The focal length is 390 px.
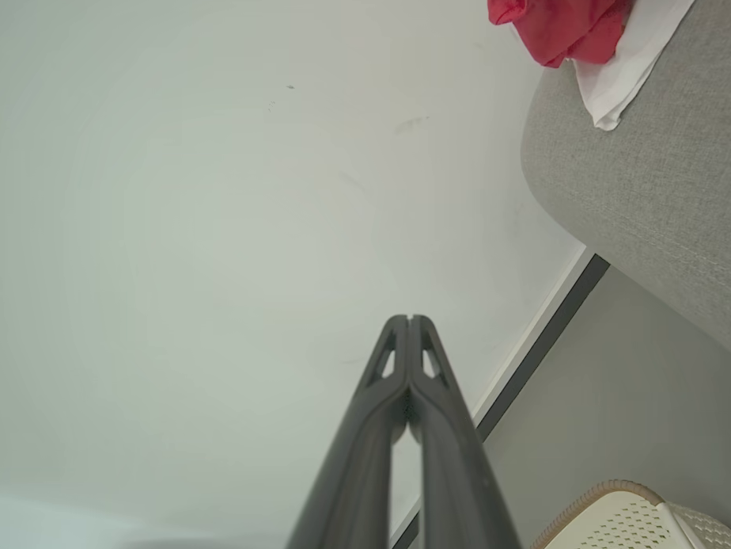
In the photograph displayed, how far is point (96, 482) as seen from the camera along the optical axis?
0.86 metres

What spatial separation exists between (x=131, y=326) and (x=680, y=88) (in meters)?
0.78

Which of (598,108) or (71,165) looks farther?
(71,165)

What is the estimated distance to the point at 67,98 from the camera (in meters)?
0.54

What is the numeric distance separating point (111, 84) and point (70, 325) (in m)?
0.40

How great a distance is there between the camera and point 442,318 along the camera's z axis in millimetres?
693

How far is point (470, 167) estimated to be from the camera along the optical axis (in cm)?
58.2

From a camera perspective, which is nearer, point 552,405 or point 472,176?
point 472,176

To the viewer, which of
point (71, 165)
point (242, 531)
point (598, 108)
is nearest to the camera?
point (598, 108)

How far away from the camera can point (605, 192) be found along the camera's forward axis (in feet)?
0.86

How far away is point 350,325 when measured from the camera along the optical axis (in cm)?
69.8

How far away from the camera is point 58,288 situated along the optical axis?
661 mm

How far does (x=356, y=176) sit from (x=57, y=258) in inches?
18.91

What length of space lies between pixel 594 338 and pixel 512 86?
1.444 feet

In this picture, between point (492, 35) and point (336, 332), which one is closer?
point (492, 35)

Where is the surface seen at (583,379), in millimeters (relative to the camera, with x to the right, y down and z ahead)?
(383, 184, 624)

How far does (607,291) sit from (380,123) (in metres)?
0.48

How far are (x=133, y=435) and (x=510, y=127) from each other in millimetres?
906

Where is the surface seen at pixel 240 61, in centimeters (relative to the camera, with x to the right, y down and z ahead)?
(-16.1, -27.3, 52.9)

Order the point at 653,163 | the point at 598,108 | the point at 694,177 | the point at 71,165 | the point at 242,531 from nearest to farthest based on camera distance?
the point at 694,177, the point at 653,163, the point at 598,108, the point at 71,165, the point at 242,531

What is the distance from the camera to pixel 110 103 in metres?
0.55

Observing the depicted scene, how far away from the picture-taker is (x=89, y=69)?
53.1cm

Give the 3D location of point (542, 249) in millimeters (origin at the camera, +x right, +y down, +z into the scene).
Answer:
(304, -45, 638)
